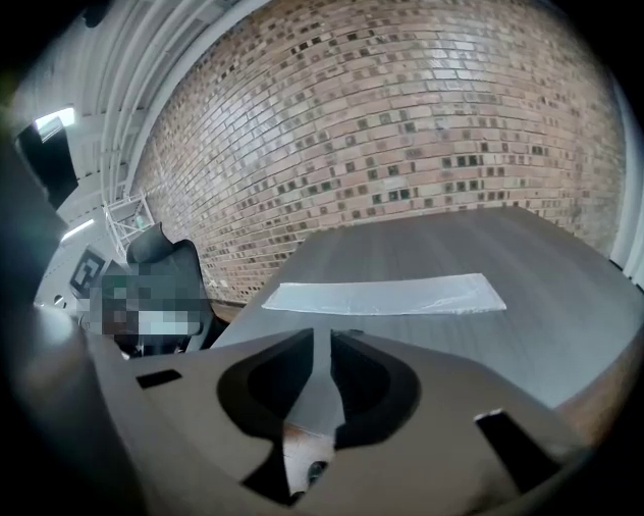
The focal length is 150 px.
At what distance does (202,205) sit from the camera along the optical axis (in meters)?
1.08

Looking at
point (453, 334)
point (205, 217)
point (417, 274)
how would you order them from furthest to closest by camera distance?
point (205, 217)
point (417, 274)
point (453, 334)

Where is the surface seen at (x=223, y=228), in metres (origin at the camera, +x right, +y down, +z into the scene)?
(-0.815, -0.237, 1.130)

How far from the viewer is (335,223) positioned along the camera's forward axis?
833mm

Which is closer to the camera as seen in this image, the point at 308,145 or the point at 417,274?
the point at 417,274

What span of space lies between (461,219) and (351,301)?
603 millimetres

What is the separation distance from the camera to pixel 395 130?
51.2 centimetres

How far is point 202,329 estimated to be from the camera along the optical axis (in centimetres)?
66.4

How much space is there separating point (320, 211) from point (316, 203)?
0.05 metres

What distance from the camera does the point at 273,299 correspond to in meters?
0.42

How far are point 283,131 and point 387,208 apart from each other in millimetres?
672

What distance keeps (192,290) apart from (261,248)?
560 mm

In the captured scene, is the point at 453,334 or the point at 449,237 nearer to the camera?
the point at 453,334

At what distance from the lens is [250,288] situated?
1.42 m

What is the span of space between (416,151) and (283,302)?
80.0 cm

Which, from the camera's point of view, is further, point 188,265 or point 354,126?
point 188,265

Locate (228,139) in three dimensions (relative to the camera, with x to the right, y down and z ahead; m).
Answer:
(-0.595, -0.752, 0.732)

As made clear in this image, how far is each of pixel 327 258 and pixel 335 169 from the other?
1.502ft

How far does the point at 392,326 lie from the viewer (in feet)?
0.81

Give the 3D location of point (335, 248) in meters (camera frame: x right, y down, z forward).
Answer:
(0.055, -0.039, 0.607)

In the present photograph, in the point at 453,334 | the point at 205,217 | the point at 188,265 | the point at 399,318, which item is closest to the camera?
the point at 453,334

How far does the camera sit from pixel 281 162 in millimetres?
737

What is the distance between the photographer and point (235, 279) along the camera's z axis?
1.43 meters
